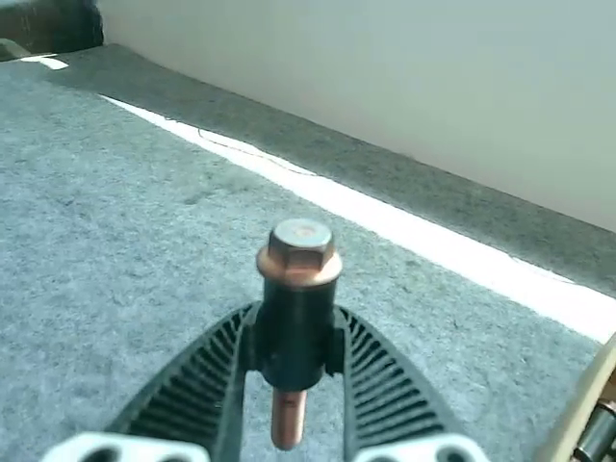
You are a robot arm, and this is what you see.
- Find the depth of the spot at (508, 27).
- approx. 15.7 inches
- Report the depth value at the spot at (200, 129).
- approx. 19.4 inches
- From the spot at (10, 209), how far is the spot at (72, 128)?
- approx. 6.0 inches
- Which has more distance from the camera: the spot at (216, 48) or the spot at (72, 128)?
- the spot at (216, 48)
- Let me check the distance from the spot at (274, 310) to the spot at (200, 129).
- approx. 16.7 inches
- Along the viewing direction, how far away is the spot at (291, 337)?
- approx. 4.4 inches
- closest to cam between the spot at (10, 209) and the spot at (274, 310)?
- the spot at (274, 310)
